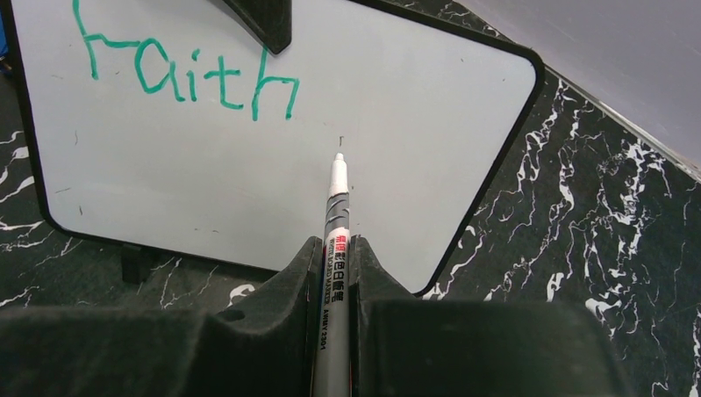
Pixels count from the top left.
the surface at (412, 166) distance from lens ... 10 inches
more distant: the surface at (375, 61) or the surface at (372, 162) ... the surface at (372, 162)
depth offset the surface at (630, 129) relative to the surface at (626, 258) ... 4 inches
deeper object, the surface at (675, 269) vs the surface at (171, 249) ... the surface at (675, 269)
3D dist the surface at (412, 166) to the surface at (626, 258) ... 14 inches
